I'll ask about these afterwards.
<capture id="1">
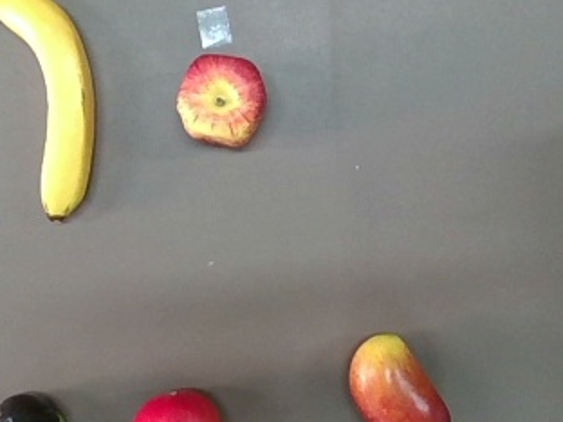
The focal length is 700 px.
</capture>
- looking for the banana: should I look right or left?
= left
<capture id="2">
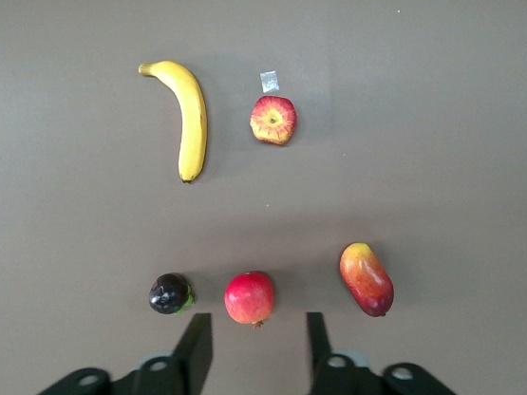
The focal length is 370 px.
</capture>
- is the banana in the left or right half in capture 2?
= left
